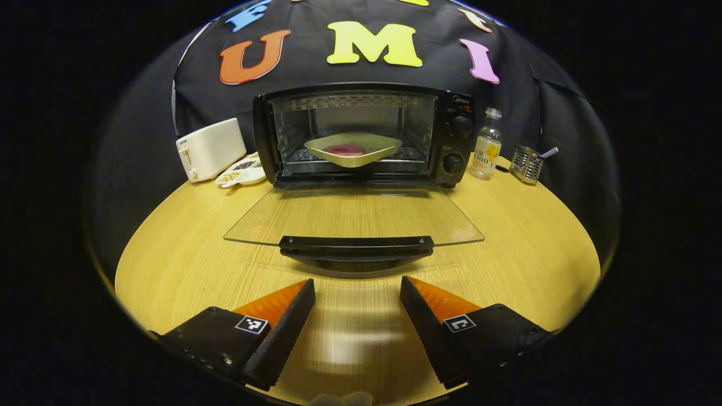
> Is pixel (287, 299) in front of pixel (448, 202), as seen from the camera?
yes
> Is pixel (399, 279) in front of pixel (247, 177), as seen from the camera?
yes
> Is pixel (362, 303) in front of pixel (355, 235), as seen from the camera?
yes
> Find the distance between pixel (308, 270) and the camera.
around 0.164 metres
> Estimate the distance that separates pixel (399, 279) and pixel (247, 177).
around 0.348 metres
